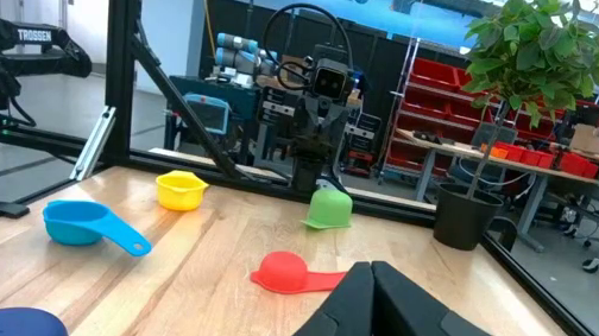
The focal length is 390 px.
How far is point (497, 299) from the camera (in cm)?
54.7
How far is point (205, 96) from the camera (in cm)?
256.5
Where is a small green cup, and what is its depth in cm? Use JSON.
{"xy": [330, 209], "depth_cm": 64.8}
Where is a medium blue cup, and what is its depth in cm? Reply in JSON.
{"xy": [80, 221], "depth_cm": 44.4}
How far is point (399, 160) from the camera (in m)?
4.053
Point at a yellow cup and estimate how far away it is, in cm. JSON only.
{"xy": [182, 186], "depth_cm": 61.2}
